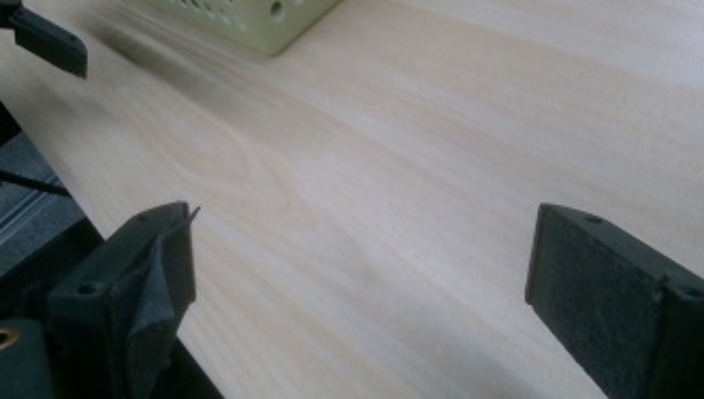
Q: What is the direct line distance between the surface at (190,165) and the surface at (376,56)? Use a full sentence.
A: From the surface at (190,165) to the surface at (376,56) it is 10.6 centimetres.
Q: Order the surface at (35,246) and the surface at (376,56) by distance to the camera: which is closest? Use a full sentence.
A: Of the surface at (35,246) and the surface at (376,56), nearest the camera position is the surface at (376,56).
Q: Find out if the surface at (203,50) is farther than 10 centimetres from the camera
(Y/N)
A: Y.
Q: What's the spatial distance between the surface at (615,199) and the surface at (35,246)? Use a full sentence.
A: Measured point to point, the surface at (615,199) and the surface at (35,246) are 131.9 centimetres apart.
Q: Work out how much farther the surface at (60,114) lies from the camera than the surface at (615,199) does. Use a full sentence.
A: In this image, the surface at (60,114) is behind the surface at (615,199) by roughly 11.1 centimetres.
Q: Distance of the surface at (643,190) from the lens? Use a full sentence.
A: The range from the camera to the surface at (643,190) is 16.2 centimetres.
